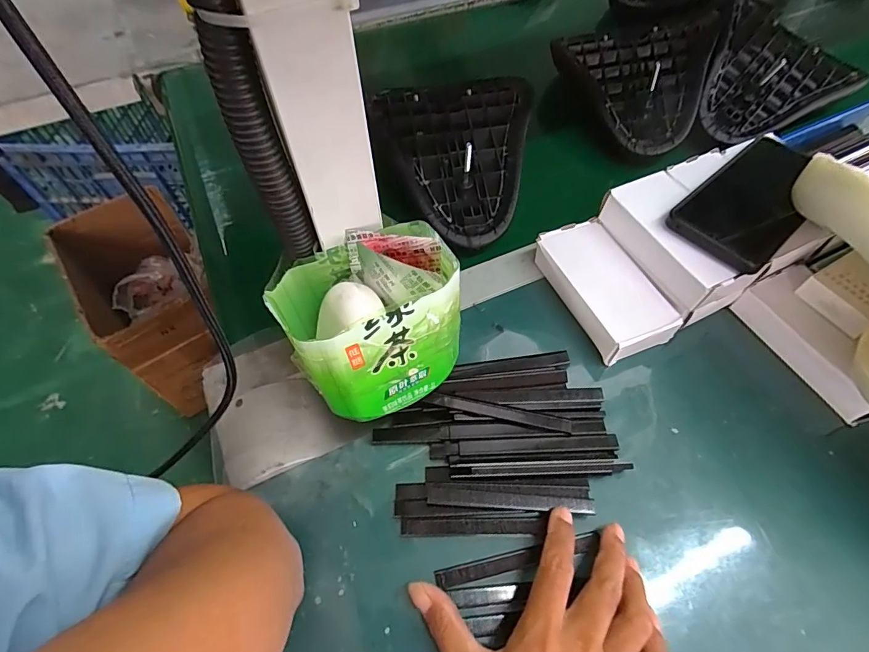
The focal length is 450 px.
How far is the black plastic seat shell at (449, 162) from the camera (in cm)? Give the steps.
Opposite edges: (460, 82), (460, 248)
Physical size ≈ 17.6 cm
Size in the image = 248 - 82 = 166 px
Depth = focal length · physical size / size in the image = 450 · 17.6 / 166 = 47.7 cm
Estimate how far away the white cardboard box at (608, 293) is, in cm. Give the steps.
Opposite edges: (564, 226), (648, 348)
Physical size ≈ 12.9 cm
Size in the image = √((648 - 564)² + (348 - 226)²) = 148 px
Depth = focal length · physical size / size in the image = 450 · 12.9 / 148 = 39.2 cm
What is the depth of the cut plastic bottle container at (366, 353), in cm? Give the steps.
Opposite edges: (278, 323), (458, 261)
Physical size ≈ 12.0 cm
Size in the image = √((458 - 278)² + (323 - 261)²) = 190 px
Depth = focal length · physical size / size in the image = 450 · 12.0 / 190 = 28.4 cm
